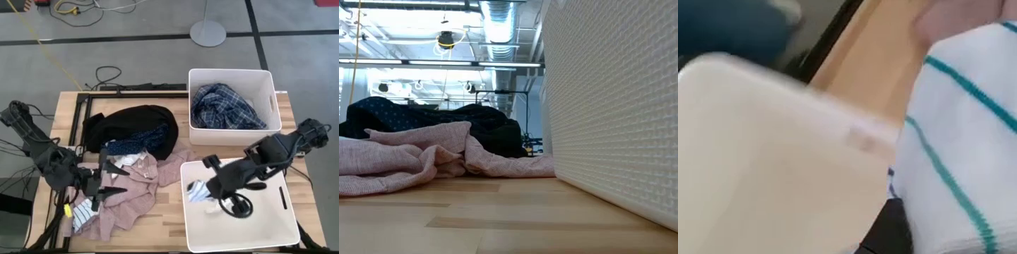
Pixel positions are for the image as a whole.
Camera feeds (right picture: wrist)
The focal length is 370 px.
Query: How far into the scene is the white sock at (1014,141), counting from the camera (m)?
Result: 0.086 m
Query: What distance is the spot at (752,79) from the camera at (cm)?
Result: 24.6 cm
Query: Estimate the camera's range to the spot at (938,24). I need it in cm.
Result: 48.9 cm
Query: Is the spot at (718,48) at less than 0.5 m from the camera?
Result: No
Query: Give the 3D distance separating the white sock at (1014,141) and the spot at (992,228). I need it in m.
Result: 0.022 m
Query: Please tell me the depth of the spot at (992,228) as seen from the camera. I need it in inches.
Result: 3.1 in
